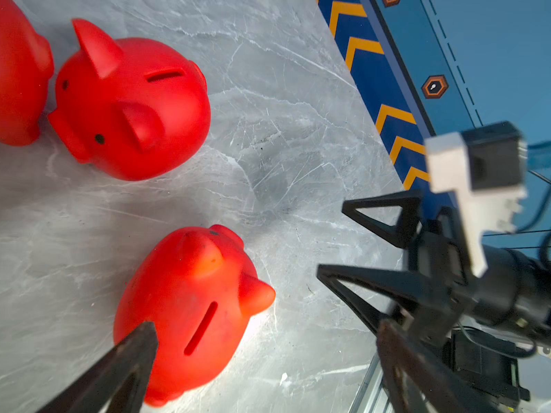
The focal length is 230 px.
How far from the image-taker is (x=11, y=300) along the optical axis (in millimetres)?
171

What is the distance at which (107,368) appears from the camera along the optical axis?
0.220 ft

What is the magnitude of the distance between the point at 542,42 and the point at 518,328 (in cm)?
46.8

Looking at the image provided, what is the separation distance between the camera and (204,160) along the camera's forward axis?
0.28 metres

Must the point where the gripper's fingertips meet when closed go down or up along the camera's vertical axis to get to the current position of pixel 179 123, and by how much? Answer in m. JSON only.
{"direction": "up", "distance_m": 0.110}

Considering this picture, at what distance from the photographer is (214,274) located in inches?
6.30

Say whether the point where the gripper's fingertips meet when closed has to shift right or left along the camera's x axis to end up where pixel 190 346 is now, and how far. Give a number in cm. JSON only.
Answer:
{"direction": "left", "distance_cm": 5.1}

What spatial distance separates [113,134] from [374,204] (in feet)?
0.81

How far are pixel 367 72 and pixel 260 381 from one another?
0.62m

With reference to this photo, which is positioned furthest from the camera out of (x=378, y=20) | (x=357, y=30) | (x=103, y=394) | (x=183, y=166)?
(x=357, y=30)

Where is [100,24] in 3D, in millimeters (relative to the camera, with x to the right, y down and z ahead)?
(-188, -182, 239)

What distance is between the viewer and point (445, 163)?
15.0cm

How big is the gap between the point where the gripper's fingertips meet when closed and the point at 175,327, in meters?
0.08

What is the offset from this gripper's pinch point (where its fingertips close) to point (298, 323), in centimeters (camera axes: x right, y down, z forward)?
(3.4, 10.1, 22.4)

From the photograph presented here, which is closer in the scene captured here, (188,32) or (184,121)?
(184,121)

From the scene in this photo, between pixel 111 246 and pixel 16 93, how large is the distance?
126mm

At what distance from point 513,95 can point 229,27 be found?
51.5 cm

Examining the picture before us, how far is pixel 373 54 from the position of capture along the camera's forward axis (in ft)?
1.75

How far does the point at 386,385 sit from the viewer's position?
94 mm

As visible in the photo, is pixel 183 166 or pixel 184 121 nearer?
pixel 184 121

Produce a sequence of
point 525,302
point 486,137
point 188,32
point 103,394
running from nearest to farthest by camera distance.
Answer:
point 103,394, point 486,137, point 525,302, point 188,32

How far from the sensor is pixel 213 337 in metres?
0.15

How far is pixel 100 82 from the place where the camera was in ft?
0.48

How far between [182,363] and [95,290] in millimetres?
117

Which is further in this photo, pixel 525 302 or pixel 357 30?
pixel 357 30

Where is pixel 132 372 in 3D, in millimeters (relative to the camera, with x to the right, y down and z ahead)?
(-48, 52, 77)

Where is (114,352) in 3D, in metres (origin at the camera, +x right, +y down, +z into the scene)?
(-0.051, 0.044, 0.073)
